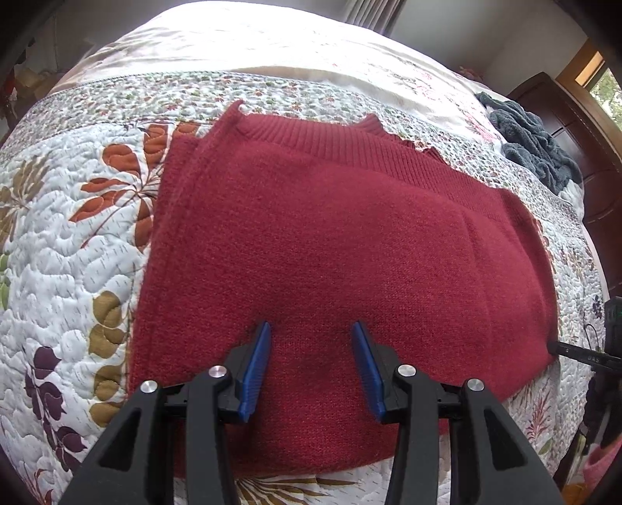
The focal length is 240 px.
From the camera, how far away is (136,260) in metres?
0.122

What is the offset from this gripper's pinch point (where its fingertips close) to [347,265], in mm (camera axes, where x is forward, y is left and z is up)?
(16, -22, 34)

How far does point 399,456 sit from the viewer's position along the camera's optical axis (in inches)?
1.79

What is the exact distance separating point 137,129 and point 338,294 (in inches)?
9.65

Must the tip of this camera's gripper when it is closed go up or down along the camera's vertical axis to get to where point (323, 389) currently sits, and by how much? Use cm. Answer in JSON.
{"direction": "down", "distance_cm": 2.9}

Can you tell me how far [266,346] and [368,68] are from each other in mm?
640

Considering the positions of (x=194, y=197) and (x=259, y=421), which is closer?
(x=259, y=421)

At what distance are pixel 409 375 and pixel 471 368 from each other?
0.110 meters

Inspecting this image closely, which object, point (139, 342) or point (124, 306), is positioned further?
point (124, 306)

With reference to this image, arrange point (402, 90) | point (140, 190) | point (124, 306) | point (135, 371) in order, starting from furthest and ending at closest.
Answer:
point (402, 90) > point (140, 190) > point (124, 306) > point (135, 371)

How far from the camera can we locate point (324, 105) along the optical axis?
0.270m

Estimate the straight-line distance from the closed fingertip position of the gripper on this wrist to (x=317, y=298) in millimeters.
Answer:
16

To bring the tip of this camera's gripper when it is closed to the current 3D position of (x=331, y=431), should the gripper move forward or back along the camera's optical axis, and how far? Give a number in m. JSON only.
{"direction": "back", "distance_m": 0.030}

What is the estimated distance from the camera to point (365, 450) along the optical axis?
99 millimetres

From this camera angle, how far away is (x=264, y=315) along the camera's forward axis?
4.74 inches

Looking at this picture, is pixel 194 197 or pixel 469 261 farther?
pixel 469 261

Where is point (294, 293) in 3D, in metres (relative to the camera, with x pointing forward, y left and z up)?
(0.130, 0.009, -0.016)

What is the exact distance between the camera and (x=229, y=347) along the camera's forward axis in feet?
0.350

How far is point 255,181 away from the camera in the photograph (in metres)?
0.155

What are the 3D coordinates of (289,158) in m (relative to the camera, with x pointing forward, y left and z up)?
(0.176, 0.018, 0.084)

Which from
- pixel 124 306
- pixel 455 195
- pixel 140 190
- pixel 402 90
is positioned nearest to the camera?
pixel 124 306

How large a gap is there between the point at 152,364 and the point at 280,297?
7.6 cm

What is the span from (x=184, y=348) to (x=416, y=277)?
0.149 metres

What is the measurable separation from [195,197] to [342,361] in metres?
0.128

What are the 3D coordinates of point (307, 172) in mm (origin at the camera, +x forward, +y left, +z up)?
(177, 3, 72)

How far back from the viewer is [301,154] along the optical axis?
18.4cm

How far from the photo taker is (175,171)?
14.2 centimetres
